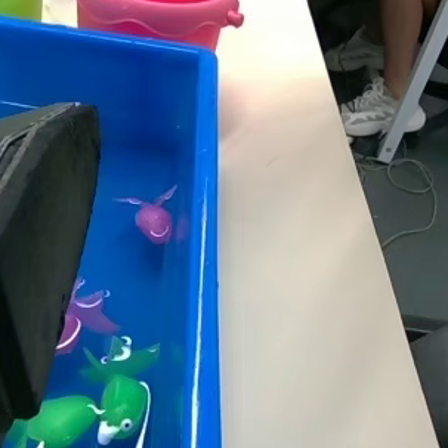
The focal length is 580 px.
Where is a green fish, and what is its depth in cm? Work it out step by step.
Location: (124, 362)
Endpoints: (115, 337), (123, 374)
Apparent size = sqrt((123 - 115)**2 + (374 - 337)**2) = 38 px
Physical size ~ 1.6 cm
Depth = focal length * physical size / apparent size = 580 * 1.6 / 38 = 24.4 cm
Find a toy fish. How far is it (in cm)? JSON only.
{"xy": [154, 219], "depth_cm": 30.7}
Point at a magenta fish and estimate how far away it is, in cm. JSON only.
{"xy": [85, 311], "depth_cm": 25.6}
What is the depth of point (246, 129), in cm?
43.4
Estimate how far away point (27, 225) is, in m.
0.066
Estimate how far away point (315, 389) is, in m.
0.271
